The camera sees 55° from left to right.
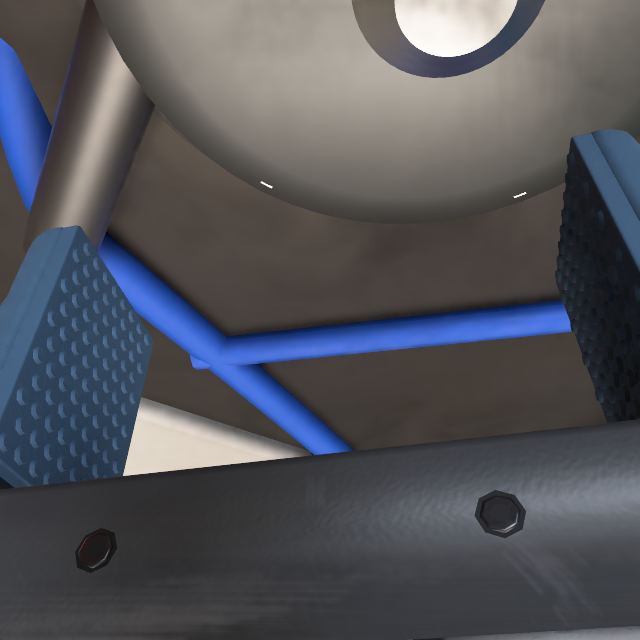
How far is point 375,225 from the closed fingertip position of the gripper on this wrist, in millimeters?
137

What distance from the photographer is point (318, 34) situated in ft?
0.539

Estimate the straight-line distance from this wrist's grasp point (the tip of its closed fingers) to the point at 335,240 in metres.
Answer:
0.141

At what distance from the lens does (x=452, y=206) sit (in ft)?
0.689

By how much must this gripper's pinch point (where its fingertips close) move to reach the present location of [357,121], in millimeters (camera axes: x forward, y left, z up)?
(53, -9, 45)

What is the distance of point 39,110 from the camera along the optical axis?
0.221 meters

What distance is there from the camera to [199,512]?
68 mm

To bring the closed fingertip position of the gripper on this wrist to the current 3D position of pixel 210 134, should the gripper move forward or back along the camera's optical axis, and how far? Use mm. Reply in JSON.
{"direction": "forward", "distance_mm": 59}

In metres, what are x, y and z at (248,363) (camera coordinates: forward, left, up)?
(0.317, 0.037, -0.022)

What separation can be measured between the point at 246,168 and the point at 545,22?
0.096m

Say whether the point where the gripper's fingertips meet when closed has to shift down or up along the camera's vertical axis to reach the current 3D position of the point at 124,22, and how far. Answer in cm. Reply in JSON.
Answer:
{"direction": "up", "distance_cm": 6.6}

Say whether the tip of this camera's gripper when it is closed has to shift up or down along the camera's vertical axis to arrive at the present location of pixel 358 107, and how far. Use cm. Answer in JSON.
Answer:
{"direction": "up", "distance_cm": 4.8}

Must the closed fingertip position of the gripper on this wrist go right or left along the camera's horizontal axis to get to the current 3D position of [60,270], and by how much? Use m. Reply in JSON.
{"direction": "left", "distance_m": 0.051}

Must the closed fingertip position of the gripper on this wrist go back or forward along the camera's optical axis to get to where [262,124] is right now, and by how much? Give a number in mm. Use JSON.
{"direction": "forward", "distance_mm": 54}

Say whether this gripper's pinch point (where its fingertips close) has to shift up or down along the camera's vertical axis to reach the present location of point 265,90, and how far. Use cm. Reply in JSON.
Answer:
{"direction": "up", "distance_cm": 5.2}

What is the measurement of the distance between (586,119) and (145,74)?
0.428 ft

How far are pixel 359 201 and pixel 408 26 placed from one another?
78 millimetres

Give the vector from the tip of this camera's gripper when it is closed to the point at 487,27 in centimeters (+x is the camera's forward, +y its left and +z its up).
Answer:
(0.3, -3.5, 5.0)

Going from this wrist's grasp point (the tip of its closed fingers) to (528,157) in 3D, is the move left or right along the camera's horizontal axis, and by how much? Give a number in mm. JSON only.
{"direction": "right", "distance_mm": 64}

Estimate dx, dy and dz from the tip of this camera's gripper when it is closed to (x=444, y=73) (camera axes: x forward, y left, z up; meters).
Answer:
(0.017, -0.028, 0.045)
